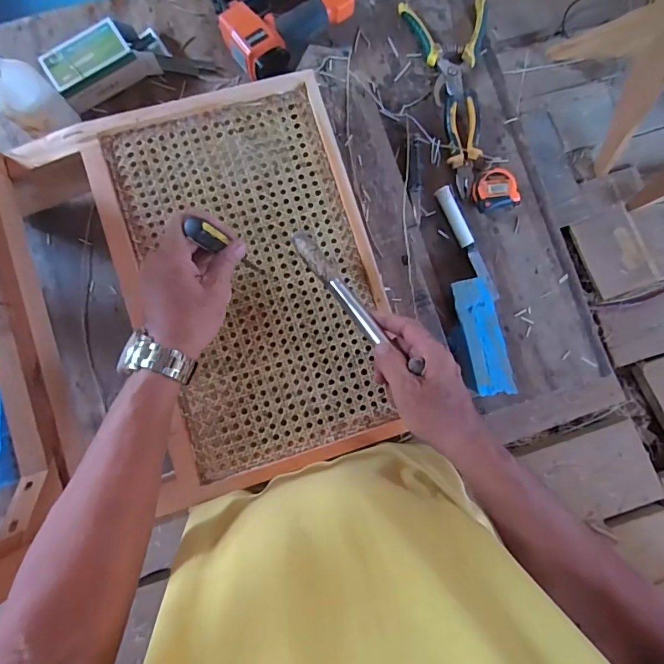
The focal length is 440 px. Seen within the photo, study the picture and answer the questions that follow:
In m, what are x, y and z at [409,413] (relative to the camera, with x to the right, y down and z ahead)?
(0.068, 0.071, 0.383)

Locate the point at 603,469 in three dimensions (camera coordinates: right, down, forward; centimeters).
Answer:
(86.8, 43.9, 140.0)

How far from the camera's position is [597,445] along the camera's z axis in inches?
54.64

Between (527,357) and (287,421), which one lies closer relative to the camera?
(287,421)

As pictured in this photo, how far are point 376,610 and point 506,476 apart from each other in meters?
0.175

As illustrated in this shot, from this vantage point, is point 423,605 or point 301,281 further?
point 301,281

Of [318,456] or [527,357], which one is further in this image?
[527,357]

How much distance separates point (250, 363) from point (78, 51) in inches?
20.98

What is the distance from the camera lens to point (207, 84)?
0.688 m

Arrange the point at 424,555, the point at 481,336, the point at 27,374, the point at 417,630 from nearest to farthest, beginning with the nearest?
the point at 417,630, the point at 424,555, the point at 27,374, the point at 481,336

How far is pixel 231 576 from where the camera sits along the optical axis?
11.50 inches

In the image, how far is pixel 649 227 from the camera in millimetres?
1510

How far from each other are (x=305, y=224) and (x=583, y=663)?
0.488 metres

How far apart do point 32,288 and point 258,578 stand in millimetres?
450

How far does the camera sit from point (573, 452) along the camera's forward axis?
4.530 ft

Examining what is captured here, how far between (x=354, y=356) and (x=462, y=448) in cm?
20.7

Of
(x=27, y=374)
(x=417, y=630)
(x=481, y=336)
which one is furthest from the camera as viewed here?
(x=481, y=336)

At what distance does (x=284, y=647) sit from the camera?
0.225 metres

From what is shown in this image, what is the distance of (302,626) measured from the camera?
0.770ft

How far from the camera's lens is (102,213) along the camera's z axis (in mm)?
535

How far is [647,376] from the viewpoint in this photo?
1.447 meters

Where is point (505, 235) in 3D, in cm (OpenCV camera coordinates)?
(26.9, -15.0, 68.1)

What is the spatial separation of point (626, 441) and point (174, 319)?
1514 millimetres
